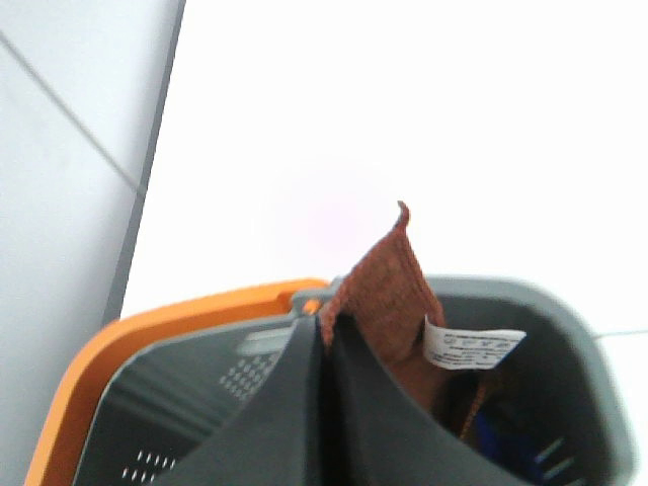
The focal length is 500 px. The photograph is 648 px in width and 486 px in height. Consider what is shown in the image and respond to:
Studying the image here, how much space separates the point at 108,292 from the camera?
54.0 centimetres

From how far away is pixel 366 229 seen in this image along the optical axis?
0.478 m

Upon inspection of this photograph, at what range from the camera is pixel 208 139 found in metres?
0.585

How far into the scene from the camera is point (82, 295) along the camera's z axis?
0.505 metres

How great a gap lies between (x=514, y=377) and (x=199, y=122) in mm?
459

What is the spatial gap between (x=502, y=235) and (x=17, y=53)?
451mm

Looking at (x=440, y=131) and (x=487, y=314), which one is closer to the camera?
(x=487, y=314)

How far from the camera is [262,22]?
2.211 feet

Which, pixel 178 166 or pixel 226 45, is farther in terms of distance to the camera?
pixel 226 45

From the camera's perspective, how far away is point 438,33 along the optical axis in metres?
0.579

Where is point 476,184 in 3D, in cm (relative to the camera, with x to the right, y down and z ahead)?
(14.7, -3.4, 47.6)

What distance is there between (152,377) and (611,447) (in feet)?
0.779

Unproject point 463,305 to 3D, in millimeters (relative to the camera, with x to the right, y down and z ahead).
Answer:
(69, 41, 246)

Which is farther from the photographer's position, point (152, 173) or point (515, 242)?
point (152, 173)

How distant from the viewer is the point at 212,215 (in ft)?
1.734

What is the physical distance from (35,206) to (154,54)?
0.280 metres

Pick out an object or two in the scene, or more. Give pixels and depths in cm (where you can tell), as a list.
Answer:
- basket [567,334]: 22.1 cm
- towel [386,294]

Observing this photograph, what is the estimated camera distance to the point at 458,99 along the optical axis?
0.528 meters
